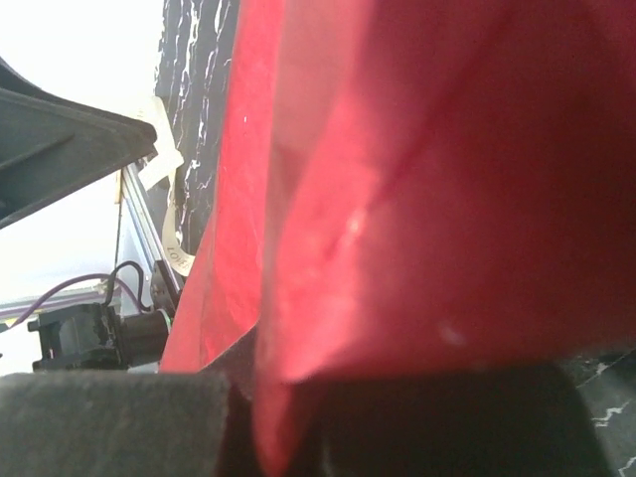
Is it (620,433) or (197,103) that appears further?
(197,103)

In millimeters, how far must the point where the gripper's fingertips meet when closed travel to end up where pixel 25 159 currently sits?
141

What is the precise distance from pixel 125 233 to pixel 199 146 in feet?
1.24

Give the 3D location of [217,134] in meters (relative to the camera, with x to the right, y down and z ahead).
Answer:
(-0.090, -0.092, 0.380)

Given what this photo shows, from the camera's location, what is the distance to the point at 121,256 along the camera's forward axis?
773 millimetres

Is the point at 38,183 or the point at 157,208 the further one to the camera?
the point at 157,208

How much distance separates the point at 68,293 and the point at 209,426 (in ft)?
2.71

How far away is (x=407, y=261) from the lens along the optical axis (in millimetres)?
68

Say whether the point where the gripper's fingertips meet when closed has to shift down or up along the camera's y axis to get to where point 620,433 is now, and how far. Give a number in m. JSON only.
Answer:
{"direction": "down", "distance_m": 0.045}

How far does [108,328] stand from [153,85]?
294 millimetres

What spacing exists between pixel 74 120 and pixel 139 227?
0.47 metres

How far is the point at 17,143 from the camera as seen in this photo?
19.1 cm

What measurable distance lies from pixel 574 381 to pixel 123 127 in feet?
0.72

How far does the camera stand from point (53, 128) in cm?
19.6

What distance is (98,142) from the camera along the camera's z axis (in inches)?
8.06

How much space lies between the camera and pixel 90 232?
0.75 m

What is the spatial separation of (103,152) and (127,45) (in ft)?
1.48

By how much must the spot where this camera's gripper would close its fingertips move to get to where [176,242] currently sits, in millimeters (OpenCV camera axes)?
(-153, -14, 354)

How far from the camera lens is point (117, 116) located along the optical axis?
0.698 feet

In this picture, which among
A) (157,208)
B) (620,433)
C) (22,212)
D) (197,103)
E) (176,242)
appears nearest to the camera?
(620,433)

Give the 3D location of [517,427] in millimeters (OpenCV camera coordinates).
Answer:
(14, 14, 31)

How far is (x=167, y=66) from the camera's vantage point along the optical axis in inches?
18.60

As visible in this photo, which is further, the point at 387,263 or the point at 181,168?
the point at 181,168

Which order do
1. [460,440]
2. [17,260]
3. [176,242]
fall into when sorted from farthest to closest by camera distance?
[17,260]
[176,242]
[460,440]

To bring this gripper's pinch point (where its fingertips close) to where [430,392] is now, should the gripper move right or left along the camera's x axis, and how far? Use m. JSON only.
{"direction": "right", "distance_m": 0.024}

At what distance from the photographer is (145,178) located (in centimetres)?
51.3

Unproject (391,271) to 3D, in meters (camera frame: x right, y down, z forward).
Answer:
(0.011, 0.005, 0.068)
